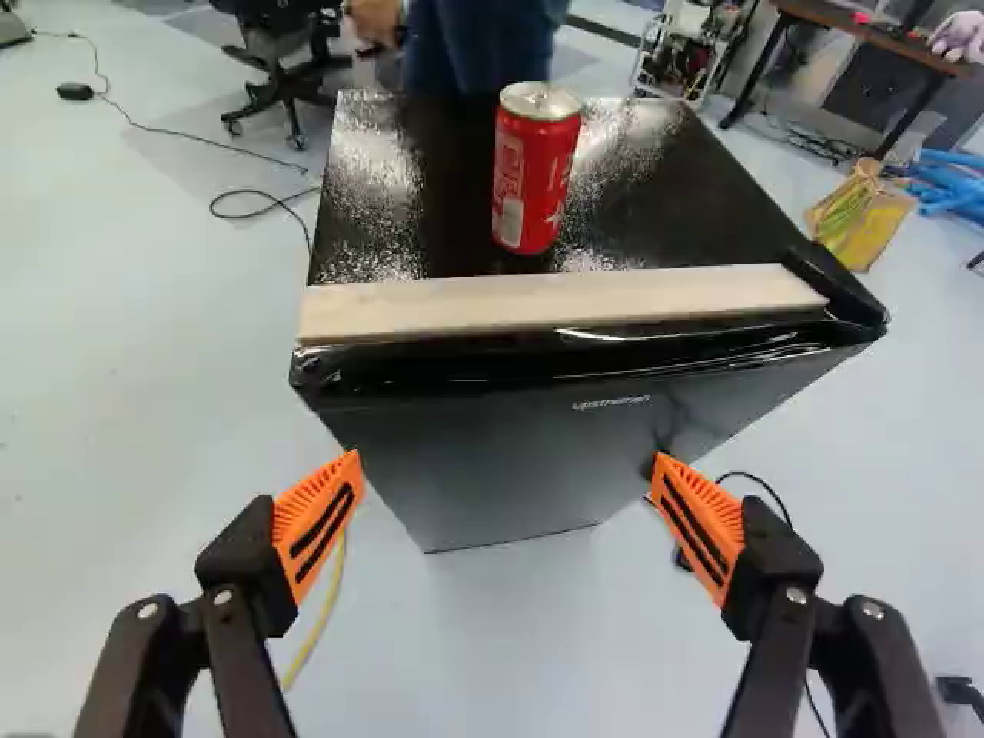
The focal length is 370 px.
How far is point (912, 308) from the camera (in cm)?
161.5
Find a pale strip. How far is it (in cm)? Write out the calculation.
Pixel: (552, 303)
Opposite edges: (300, 316), (812, 288)
Size in the image = sqrt((812 - 300)^2 + (316 - 288)^2) = 513 px
Actual size ≈ 42.5 cm
Depth = focal length * actual size / size in the image = 370 * 42.5 / 513 = 30.7 cm
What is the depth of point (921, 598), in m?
0.955
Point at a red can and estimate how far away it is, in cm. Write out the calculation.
Pixel: (537, 165)
Opposite edges: (494, 162), (570, 175)
Size in the image = sqrt((570 - 494)^2 + (175 - 162)^2) = 77 px
Actual size ≈ 5.5 cm
Depth = focal length * actual size / size in the image = 370 * 5.5 / 77 = 26.4 cm
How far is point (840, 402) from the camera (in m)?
1.285
